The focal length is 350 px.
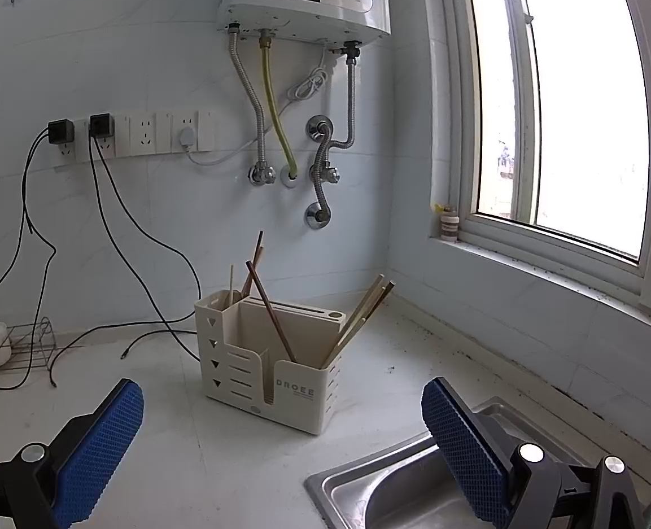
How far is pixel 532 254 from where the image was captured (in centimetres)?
61.8

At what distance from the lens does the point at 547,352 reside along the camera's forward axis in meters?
0.531

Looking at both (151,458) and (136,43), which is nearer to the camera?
(151,458)

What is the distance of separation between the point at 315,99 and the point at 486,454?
0.800 metres

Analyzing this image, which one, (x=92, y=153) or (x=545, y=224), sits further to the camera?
(x=545, y=224)

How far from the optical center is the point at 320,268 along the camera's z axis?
0.874 m

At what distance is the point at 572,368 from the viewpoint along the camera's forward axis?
1.575ft

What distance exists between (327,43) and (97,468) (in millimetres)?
839

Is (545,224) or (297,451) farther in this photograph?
(545,224)

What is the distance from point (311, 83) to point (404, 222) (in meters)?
0.413

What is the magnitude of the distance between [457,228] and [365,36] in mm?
483

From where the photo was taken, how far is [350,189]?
0.852m

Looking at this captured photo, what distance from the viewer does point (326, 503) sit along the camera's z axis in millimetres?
339

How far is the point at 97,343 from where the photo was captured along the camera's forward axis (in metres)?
0.643

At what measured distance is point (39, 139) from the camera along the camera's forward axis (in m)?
0.482

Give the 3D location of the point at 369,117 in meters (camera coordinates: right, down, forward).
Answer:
(0.118, -0.370, 0.820)

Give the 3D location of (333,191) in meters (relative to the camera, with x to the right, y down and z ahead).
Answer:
(0.022, -0.178, 0.831)
